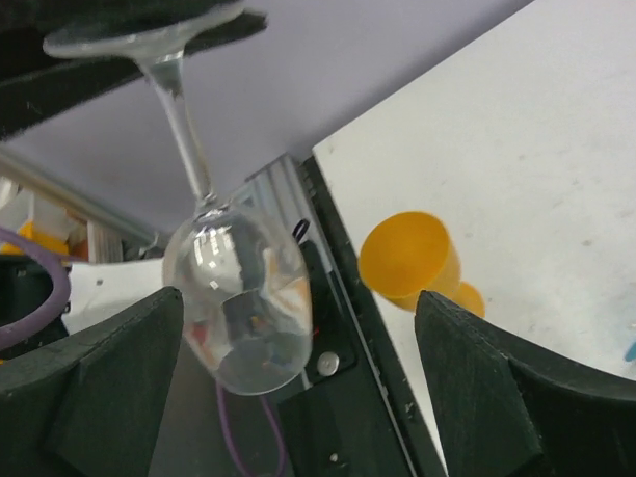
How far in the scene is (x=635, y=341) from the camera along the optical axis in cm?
38.7

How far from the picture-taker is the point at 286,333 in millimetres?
215

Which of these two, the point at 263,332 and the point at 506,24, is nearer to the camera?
the point at 263,332

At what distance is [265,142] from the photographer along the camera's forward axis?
0.748 m

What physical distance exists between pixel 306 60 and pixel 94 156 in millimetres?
345

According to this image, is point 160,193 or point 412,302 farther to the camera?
point 160,193

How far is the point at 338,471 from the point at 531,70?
1.865 ft

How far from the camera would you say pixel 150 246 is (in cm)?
81.1

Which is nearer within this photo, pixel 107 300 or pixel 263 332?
pixel 263 332

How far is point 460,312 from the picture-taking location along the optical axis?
12.0 cm

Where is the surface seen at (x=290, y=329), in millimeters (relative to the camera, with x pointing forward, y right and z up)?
(217, -13, -44)

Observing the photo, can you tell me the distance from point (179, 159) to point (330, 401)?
437mm

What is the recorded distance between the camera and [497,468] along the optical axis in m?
0.088

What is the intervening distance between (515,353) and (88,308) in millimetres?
442

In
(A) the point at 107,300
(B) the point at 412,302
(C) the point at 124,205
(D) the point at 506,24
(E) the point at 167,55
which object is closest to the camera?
(E) the point at 167,55

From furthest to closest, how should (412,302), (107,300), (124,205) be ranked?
(124,205) → (107,300) → (412,302)

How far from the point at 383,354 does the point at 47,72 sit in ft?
1.526

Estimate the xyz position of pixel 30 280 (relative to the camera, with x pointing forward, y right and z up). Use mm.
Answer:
(426, -278, -40)

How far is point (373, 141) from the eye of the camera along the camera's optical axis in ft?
2.294

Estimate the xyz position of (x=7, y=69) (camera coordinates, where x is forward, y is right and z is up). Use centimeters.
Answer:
(16.7, -11.8, 6.4)

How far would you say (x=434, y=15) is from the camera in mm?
657

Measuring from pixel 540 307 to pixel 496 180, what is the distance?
0.561ft

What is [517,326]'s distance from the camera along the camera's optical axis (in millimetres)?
484
